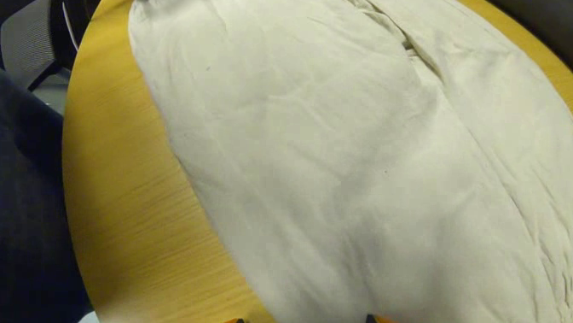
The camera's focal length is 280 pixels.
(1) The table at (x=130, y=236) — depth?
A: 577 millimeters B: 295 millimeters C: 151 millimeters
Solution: C
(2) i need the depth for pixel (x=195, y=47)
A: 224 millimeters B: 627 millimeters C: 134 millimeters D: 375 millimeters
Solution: A
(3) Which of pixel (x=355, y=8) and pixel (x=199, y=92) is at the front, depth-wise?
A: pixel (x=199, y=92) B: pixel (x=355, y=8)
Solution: A
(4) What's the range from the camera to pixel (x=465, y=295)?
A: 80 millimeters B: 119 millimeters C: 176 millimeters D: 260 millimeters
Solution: B
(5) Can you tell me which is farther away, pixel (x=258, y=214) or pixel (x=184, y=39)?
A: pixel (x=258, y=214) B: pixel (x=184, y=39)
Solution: B
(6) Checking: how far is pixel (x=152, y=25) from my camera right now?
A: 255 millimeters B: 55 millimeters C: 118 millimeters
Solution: A
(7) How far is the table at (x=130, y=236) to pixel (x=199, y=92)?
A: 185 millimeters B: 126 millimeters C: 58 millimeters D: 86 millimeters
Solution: B
